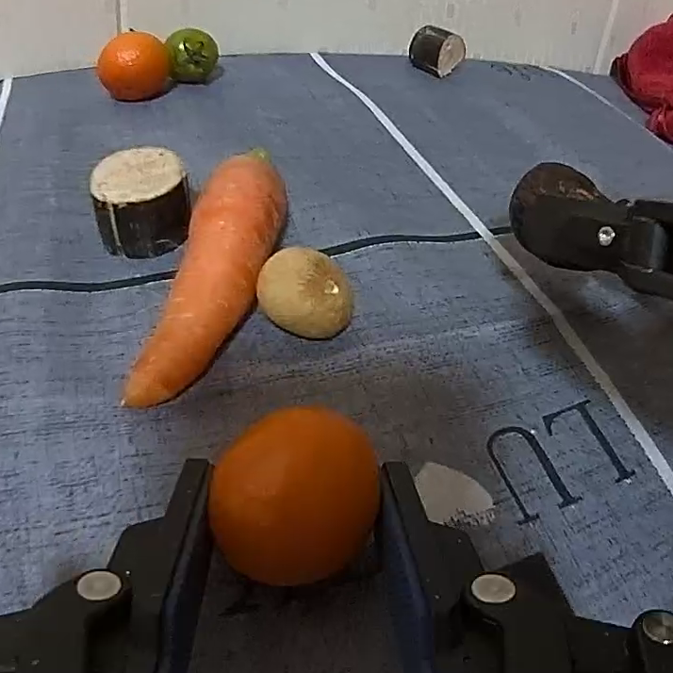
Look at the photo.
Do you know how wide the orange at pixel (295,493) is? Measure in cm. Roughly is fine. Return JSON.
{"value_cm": 3}
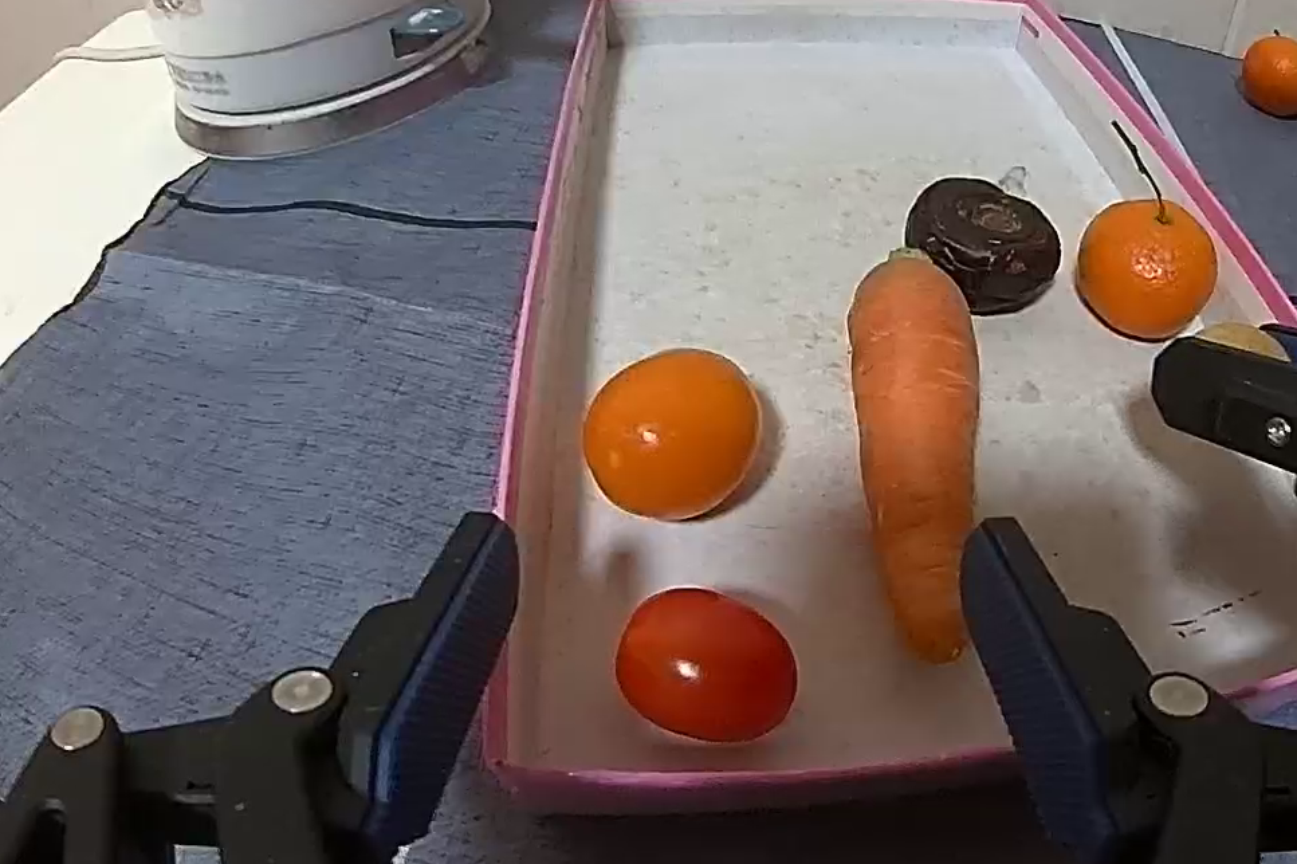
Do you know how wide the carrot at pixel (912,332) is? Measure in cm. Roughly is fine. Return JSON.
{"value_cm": 2}
